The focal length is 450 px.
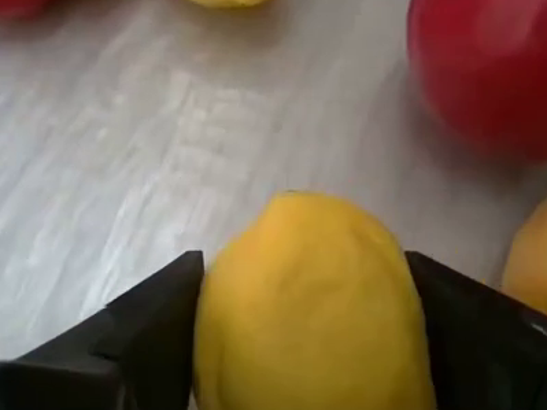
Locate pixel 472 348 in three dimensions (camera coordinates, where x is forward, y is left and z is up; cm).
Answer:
(7.6, -3.3, -2.4)

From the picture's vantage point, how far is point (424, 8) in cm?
11.2

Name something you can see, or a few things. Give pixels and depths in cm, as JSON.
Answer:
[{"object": "yellow lemon", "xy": [311, 316], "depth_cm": 7.7}]

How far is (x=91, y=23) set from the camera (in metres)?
0.152

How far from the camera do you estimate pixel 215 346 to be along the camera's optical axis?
81mm

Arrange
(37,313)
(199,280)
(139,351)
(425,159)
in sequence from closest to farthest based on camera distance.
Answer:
1. (139,351)
2. (199,280)
3. (37,313)
4. (425,159)

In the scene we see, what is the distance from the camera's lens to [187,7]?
0.519 feet

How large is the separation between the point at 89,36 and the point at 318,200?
110mm

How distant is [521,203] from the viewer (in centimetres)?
14.5

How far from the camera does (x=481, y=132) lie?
114mm

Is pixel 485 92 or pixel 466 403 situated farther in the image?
pixel 485 92

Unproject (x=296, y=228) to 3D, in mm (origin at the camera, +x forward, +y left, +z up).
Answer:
(85, -4, -4)

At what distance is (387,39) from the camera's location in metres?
0.162

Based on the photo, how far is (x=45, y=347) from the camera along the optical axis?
6.2cm

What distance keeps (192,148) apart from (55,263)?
2.07 inches

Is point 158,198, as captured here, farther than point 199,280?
Yes

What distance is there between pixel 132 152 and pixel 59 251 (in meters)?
0.036

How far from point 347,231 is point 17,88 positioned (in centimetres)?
12.0
